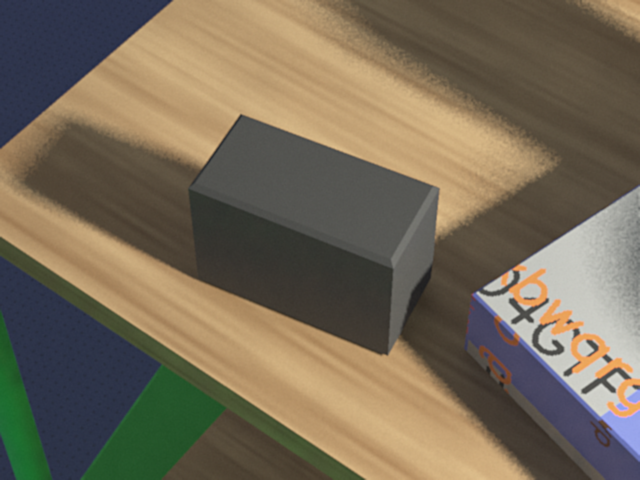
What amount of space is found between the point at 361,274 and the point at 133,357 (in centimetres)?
138.7

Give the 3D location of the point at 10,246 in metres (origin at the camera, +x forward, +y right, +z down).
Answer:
(0.433, -0.090, 0.002)

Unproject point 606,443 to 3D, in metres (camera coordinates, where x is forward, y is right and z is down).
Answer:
(0.367, 0.070, 0.050)

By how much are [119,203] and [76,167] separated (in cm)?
2.0

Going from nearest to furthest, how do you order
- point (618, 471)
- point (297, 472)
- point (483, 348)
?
1. point (618, 471)
2. point (483, 348)
3. point (297, 472)

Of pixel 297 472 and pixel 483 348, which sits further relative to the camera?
pixel 297 472

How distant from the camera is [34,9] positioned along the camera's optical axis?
209.4cm

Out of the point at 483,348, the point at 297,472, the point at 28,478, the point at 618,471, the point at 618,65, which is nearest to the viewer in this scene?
the point at 618,471

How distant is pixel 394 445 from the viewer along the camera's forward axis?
391 mm

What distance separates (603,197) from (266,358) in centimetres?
11.3

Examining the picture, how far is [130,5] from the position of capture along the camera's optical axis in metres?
2.098

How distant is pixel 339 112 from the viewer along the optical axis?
1.514 ft

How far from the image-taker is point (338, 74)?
1.546 feet

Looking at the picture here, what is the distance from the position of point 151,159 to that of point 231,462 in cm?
27.2

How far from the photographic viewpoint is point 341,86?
0.468m

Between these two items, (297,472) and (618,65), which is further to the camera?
(297,472)

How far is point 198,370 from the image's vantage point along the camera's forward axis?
1.334 ft

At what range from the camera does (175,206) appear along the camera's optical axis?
1.441 feet

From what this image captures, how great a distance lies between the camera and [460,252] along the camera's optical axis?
16.88 inches

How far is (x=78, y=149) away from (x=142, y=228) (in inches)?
1.46

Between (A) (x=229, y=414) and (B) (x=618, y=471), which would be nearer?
(B) (x=618, y=471)

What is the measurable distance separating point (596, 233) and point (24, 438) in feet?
0.800

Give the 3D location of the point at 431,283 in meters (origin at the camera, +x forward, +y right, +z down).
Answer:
(0.422, 0.032, 0.012)
